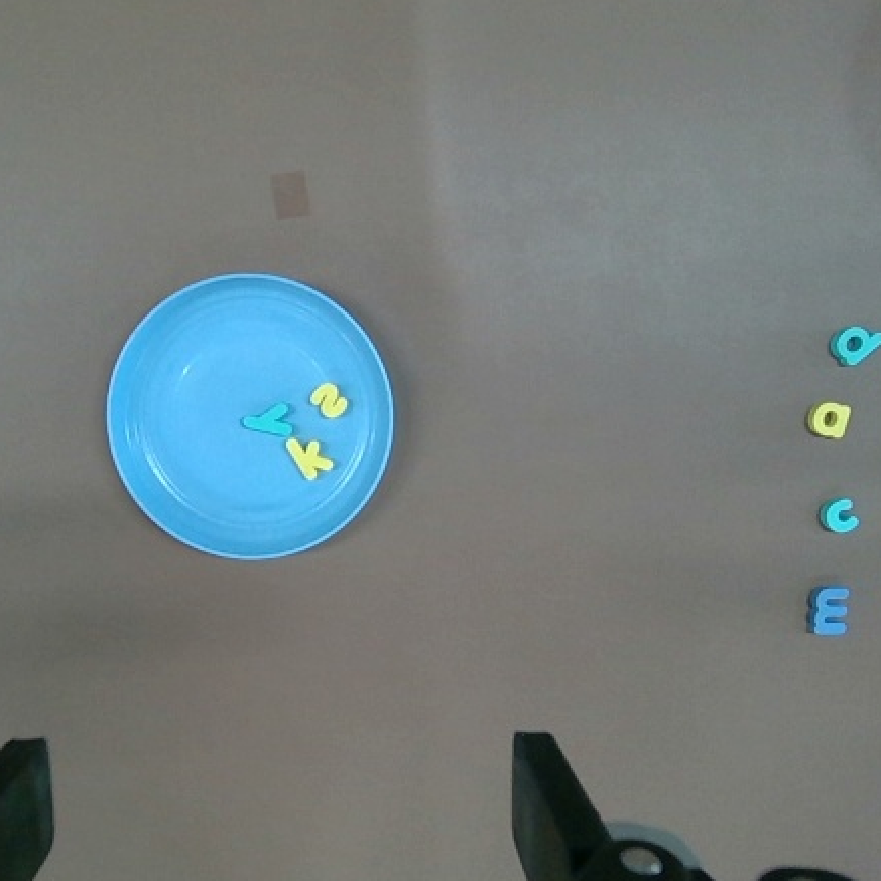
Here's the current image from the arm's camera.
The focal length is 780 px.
the blue plate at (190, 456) lateral offset from the jaws (inches): 3.7 to the left
the blue plate distance along gripper axis (inches): 15.8
vertical end effector jog to the blue plate in wrist frame (inches): 1.0 up
